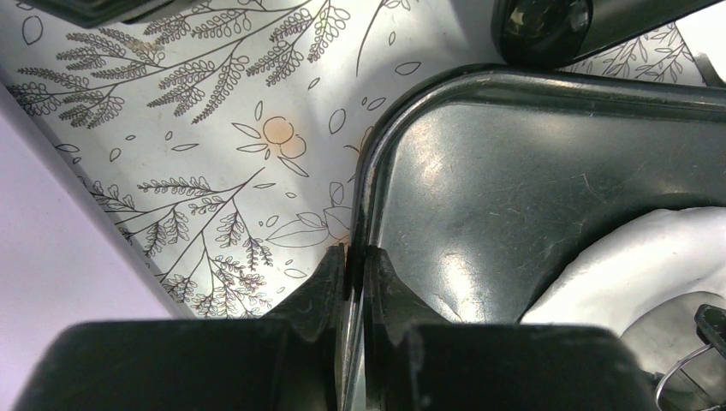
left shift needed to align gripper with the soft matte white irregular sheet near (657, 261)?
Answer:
No
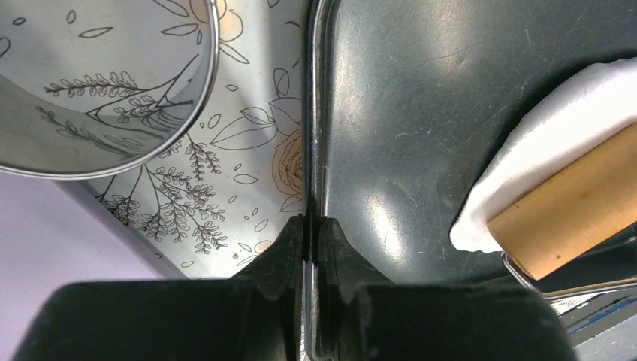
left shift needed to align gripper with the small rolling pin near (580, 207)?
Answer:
No
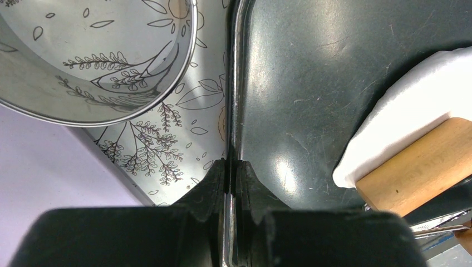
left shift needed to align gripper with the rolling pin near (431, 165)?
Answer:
No
